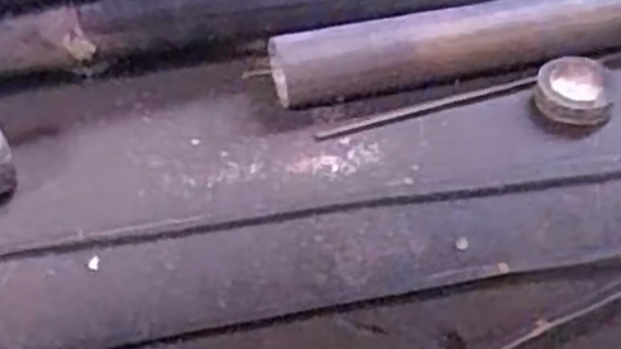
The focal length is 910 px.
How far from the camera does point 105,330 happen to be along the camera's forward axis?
2.316 feet

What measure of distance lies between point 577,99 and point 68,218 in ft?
1.568

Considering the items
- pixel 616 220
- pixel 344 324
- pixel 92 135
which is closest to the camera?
pixel 344 324

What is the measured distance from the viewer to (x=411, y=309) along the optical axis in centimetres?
70.7

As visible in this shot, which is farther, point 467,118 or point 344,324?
point 467,118

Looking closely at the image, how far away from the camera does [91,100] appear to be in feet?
2.932

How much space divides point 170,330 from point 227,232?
0.103 meters

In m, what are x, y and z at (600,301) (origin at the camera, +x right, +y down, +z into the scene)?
(0.226, 0.100, 0.698)

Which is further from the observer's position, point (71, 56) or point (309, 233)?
point (71, 56)

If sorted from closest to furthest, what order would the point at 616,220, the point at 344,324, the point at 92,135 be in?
the point at 344,324 → the point at 616,220 → the point at 92,135

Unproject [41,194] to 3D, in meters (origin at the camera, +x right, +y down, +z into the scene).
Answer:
(-0.225, 0.016, 0.807)

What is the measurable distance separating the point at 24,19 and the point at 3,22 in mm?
17

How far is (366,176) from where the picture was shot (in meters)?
0.806

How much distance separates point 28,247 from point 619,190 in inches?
19.89

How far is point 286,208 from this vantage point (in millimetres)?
790

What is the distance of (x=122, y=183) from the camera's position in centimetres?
81.7

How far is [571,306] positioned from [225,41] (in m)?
0.421

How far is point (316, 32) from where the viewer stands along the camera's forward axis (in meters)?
0.862

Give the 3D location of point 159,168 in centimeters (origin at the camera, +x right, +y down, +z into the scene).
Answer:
(-13.1, -0.6, 82.8)

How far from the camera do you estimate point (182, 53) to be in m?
0.902

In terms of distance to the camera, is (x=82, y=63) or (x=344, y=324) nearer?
(x=344, y=324)

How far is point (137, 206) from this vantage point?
80.0cm

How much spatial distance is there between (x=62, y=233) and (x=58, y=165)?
0.261 feet
